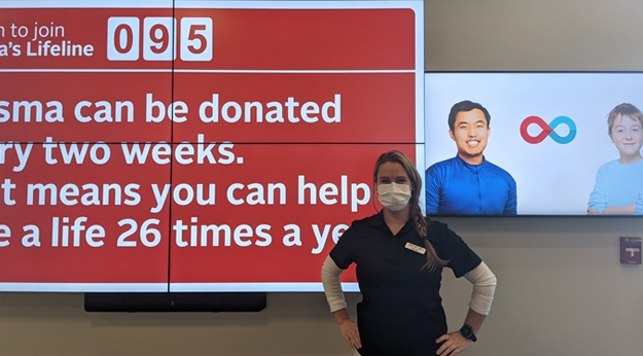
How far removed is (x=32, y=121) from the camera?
2.12 m

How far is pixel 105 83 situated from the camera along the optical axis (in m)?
2.13

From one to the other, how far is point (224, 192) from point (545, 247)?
167 centimetres

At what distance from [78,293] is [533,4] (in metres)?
2.83

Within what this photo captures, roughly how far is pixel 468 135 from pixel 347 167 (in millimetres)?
655

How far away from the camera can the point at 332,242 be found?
2102 mm

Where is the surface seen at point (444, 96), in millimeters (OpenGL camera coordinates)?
(639, 424, -2226)

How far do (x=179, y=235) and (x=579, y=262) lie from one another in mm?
2043

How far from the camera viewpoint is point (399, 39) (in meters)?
2.16

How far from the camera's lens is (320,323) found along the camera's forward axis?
7.24ft

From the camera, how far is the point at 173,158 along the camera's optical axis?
2.11 metres

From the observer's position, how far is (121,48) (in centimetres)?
215

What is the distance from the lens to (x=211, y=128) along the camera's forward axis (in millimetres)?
2131

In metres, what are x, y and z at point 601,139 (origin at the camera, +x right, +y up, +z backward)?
(1.44, 0.20, -2.22)

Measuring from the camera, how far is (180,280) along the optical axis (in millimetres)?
2073

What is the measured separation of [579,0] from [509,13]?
1.25ft

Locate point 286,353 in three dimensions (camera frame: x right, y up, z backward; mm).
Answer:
(-180, -902, -2199)

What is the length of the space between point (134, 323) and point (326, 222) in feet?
3.67
